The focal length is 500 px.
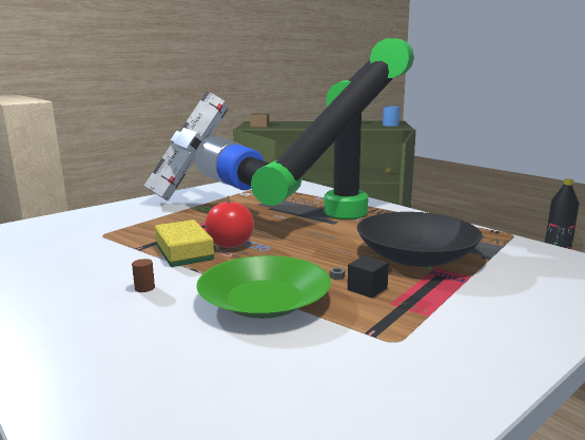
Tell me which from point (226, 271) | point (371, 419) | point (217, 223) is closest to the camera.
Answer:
point (371, 419)

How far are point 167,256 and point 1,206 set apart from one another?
74.89 inches

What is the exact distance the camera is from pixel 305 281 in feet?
1.847

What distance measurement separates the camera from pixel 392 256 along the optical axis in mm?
601

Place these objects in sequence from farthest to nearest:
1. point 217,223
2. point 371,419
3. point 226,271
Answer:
point 217,223, point 226,271, point 371,419

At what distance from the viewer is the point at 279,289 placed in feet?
1.825

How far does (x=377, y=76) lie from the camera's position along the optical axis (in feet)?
2.336

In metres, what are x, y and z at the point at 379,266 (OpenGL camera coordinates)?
(0.094, -0.050, -0.545)

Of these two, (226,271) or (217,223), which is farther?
(217,223)

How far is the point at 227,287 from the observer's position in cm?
55.6

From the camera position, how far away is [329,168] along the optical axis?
9.285 feet

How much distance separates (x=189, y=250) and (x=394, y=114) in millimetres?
2069

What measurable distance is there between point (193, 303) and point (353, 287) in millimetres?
174

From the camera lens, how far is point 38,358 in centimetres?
44.0

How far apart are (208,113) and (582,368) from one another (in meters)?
0.675

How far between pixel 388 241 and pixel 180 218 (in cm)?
33.7

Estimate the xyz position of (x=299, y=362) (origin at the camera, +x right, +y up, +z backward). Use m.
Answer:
(0.006, -0.122, -0.432)

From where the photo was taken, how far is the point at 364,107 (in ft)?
2.358

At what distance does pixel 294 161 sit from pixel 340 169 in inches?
4.87

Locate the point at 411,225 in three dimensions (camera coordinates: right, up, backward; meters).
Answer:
(0.167, -0.007, -0.711)

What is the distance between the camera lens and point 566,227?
1.769 m

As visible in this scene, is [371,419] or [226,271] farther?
[226,271]
